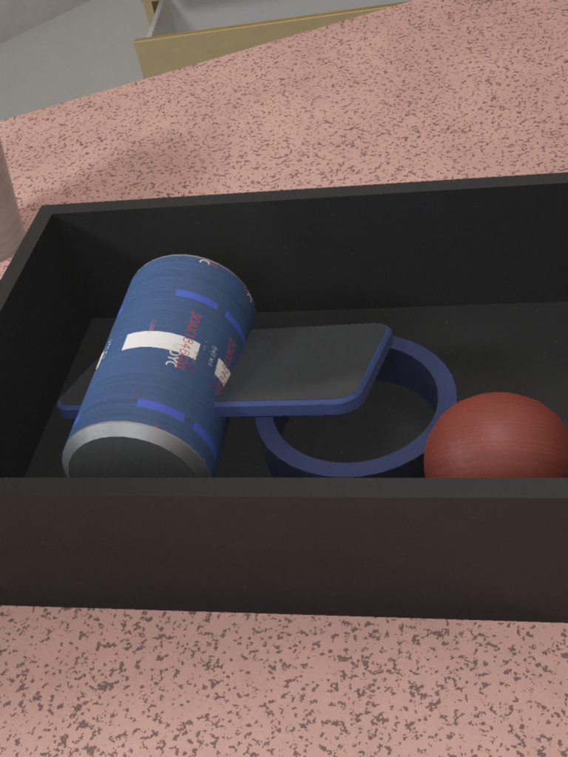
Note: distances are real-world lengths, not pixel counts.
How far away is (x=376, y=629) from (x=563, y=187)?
0.737ft

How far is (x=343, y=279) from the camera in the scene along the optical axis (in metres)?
0.532

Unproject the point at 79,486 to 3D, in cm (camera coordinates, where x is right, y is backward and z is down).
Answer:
(-7.7, -38.2, 4.1)

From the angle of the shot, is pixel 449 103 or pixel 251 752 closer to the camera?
pixel 251 752

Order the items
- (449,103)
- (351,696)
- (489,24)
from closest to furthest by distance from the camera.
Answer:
(351,696), (449,103), (489,24)

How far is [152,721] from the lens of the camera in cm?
38.9

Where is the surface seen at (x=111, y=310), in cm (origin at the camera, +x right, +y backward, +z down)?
(-9.8, -57.1, -3.9)

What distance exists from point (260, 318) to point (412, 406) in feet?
0.363

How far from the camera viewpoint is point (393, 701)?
378 mm

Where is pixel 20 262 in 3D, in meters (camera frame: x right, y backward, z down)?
(-0.131, -0.501, -0.057)

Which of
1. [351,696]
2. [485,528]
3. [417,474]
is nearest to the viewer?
[485,528]

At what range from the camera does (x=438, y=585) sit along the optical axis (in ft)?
1.263

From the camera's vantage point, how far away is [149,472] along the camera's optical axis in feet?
1.398

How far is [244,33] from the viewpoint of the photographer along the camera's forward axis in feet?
5.002

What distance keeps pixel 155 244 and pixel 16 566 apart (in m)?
0.193

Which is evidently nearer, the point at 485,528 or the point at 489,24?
the point at 485,528

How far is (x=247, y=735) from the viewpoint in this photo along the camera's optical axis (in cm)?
37.8

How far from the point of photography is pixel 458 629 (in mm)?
396

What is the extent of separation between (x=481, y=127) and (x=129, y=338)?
0.326 metres

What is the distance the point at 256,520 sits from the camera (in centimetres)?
37.3

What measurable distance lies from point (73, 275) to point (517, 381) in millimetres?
245

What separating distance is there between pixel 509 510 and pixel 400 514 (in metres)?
0.038
